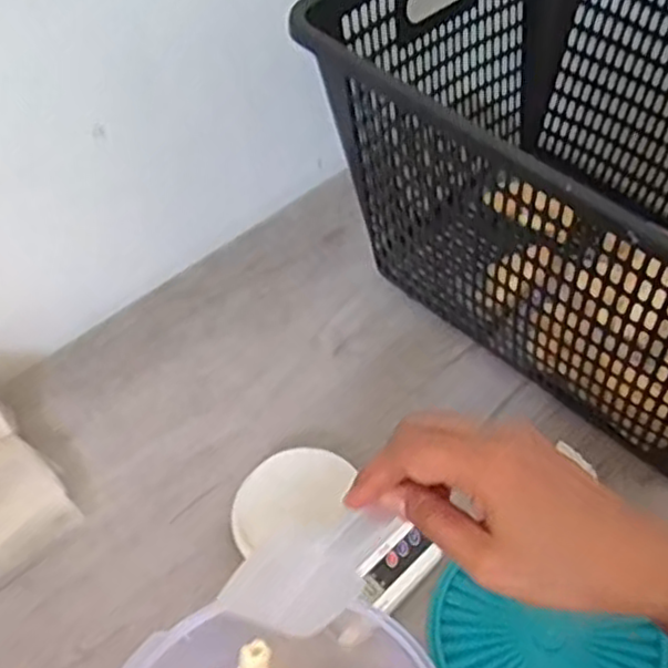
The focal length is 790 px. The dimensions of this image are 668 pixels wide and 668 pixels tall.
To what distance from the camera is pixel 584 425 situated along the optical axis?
2.557 feet

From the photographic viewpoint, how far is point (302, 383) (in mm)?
838

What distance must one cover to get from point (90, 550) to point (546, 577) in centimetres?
52.1

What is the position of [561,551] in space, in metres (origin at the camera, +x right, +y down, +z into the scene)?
(0.095, 0.090, 0.311)

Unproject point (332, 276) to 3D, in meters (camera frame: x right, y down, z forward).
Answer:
(0.004, -0.063, 0.920)

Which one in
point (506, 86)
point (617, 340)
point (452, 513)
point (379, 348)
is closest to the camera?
point (452, 513)

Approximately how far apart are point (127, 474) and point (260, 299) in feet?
0.825

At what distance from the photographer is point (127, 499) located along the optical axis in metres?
0.758

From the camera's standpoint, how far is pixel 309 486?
2.378ft

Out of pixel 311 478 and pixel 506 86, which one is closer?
pixel 311 478

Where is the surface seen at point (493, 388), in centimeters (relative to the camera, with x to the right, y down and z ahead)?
(17.2, 5.9, 81.6)

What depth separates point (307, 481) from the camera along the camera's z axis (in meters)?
0.726

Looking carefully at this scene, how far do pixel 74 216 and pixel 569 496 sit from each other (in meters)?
0.626

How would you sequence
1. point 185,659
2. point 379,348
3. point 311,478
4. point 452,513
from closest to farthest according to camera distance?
point 452,513 → point 185,659 → point 311,478 → point 379,348

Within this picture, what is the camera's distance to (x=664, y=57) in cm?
87.6

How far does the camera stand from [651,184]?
962mm

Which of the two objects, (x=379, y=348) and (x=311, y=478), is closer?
(x=311, y=478)

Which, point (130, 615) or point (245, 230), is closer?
point (130, 615)

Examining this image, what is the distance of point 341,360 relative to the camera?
85.2 centimetres

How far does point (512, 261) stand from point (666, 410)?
7.48 inches

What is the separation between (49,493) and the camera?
2.440 feet

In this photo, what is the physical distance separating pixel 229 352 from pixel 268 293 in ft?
0.296

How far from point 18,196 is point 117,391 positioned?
8.29 inches
